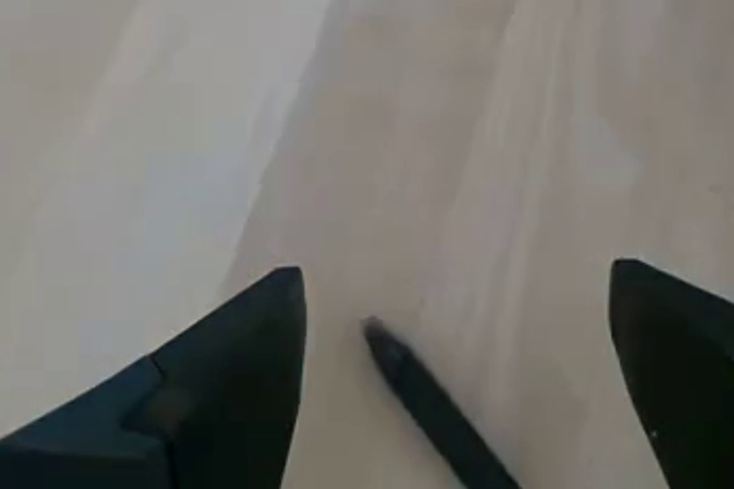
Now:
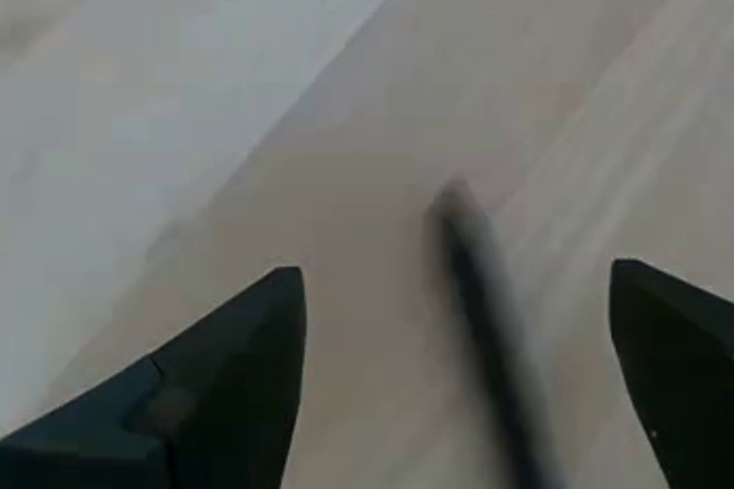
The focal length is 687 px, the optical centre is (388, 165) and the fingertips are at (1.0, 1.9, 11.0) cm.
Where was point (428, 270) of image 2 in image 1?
[374, 391]
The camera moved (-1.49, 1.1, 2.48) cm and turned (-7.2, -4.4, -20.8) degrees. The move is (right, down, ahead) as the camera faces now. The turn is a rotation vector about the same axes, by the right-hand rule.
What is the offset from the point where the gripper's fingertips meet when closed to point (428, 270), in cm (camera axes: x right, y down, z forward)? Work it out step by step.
Match in image 1: (374, 391)
Lens distortion: small
With the camera's turn undone = (374, 391) rotated by (7.2, 4.4, 20.8) degrees = (364, 290)
Disparity in x = 364 - 428 = -64 px
Pixels from centre = 364 - 388 = -24 px
Depth = (focal length × move right - pixels from centre × move ahead) / disparity = (687 × (-1.49) - (-24) × 2.48) / (-64) = (-1023.63 - (-59.52)) / (-64) = -964.11 / (-64) = 15.1 cm
Right of the camera = (x - centre x) × depth / focal length = (428 - 388) × 15.1 / 687 = 0.9 cm
Down from the camera = (y - centre y) × depth / focal length = (270 - 165) × 15.1 / 687 = 2.3 cm
Offset = (right, down, depth) - fingertips = (0.9, 2.3, 15.1) - (1.0, 1.9, 11.0) = (-0.1, 0.4, 4.1) cm
Would closing now pinch that exact spot? no
